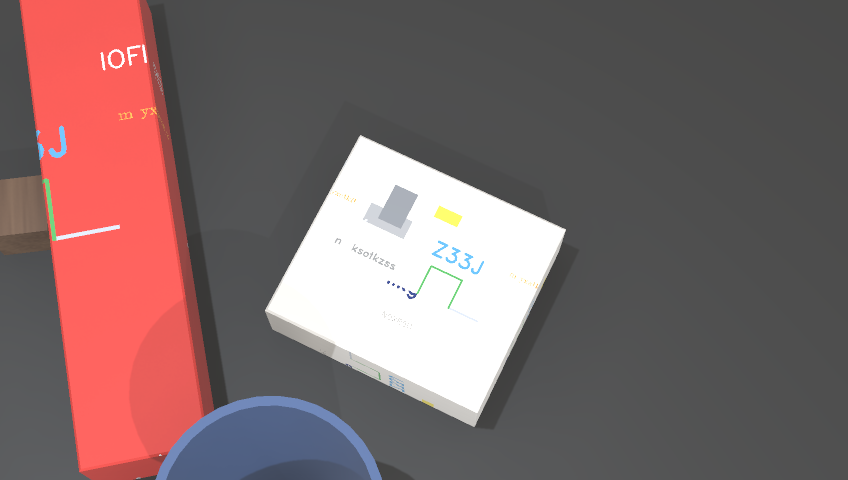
How far does the camera sit from the block at column 23, row 216? [mm] Leave out the unit.
518

Estimate the distance from the camera to the box at column 415, row 279. [mm] Leave out the unit.
504

What's the range from the camera to point column 353, row 331? [mm] Leave out the unit.
498

What's the length of the vector from point column 258, row 443 to the box at column 415, row 279? [mm] Leave out the unit.
88

Is point column 145, row 436 nearer to the camera than point column 442, row 59, or the other way round?
point column 145, row 436

How far off is point column 257, row 369 from whoever took this picture? [mm] Leave out the unit.
523

Depth to point column 503, row 215, please. [mm] Leave out the unit.
512

